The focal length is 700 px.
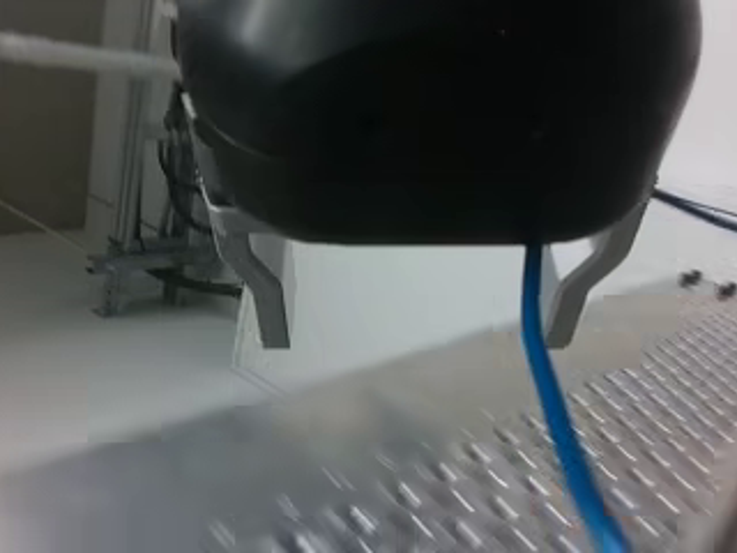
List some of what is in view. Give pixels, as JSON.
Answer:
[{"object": "blue cable", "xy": [556, 404]}]

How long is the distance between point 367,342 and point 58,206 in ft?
4.907

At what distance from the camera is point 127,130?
5.801ft

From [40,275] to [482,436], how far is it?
2.081 m

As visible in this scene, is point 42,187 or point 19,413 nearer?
point 19,413

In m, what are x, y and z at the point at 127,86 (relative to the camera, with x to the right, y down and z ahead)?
(-0.590, -0.465, 1.732)

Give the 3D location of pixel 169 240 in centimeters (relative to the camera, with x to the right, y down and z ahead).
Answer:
(-55.8, -10.0, 196.2)

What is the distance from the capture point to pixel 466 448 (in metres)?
0.224

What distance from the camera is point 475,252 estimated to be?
1.264 m

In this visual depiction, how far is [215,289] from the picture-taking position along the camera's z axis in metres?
1.983

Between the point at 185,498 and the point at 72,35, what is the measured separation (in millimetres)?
2360

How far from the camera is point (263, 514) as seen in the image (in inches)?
6.65

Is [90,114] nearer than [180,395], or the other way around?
[180,395]

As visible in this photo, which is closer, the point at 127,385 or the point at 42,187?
the point at 127,385

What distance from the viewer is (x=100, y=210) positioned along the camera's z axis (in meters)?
2.443

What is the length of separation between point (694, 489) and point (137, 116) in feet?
5.688

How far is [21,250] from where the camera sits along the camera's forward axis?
2233 mm

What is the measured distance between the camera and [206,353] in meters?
1.786
